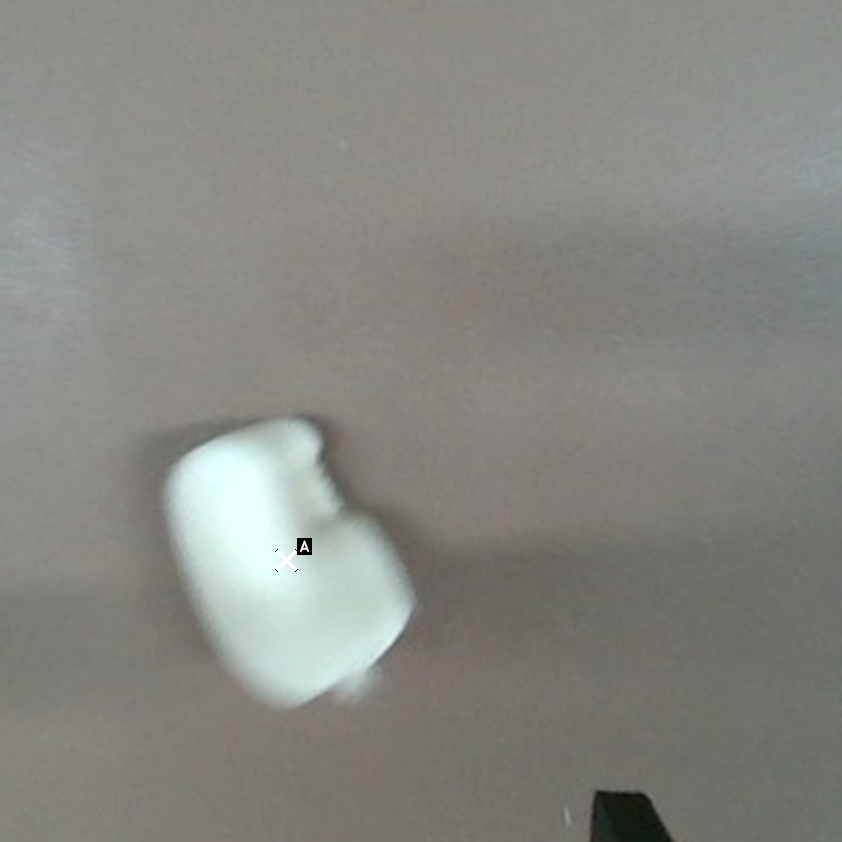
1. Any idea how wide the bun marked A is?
About 5.2 centimeters
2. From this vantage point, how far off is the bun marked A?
About 28.0 centimeters
